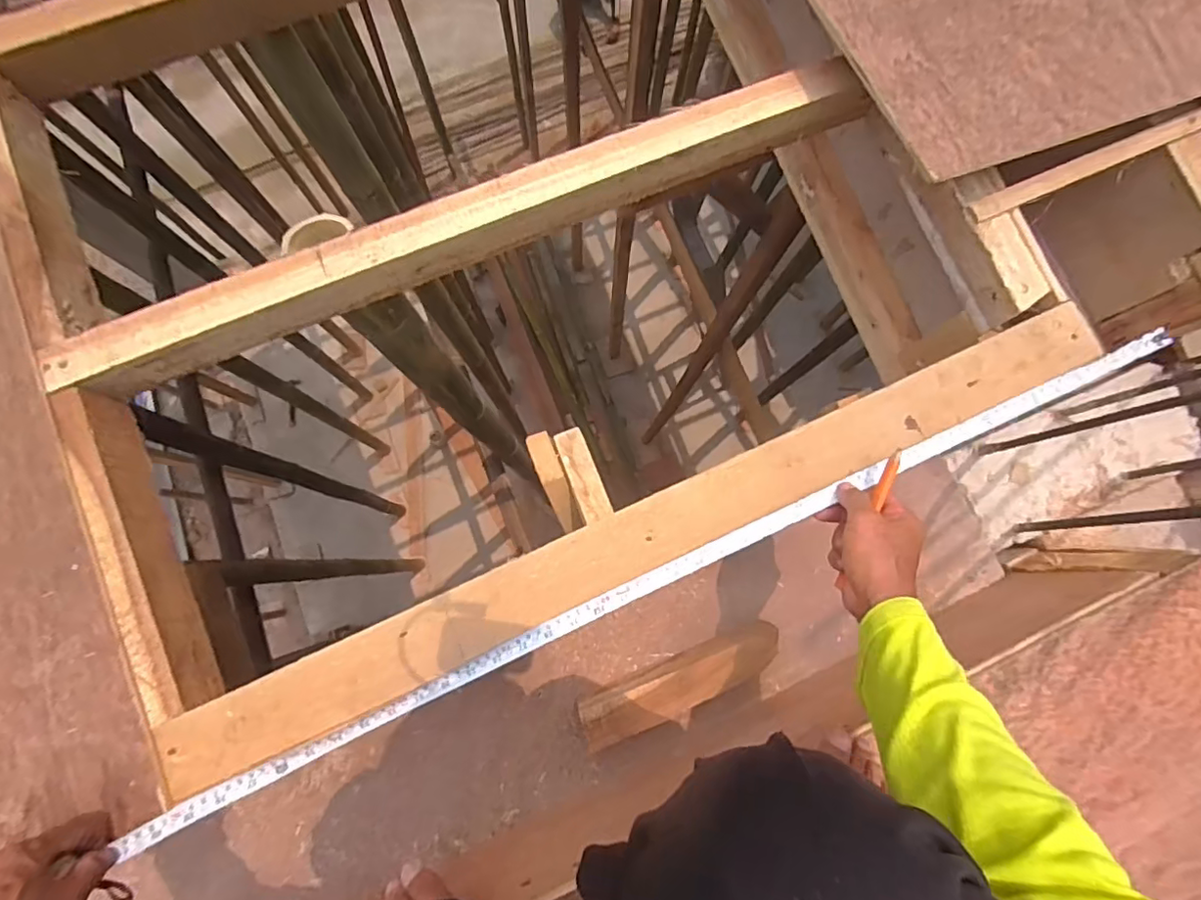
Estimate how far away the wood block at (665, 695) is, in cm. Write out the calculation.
Edges: (582, 733), (778, 644)
Actual span ≈ 25.1 cm
Apparent span = √((778 - 582)² + (733 - 644)²) = 215 px
Focal length ≈ 570 px
Distance = focal length × actual span / apparent span = 570 × 25.1 / 215 = 66.5 cm
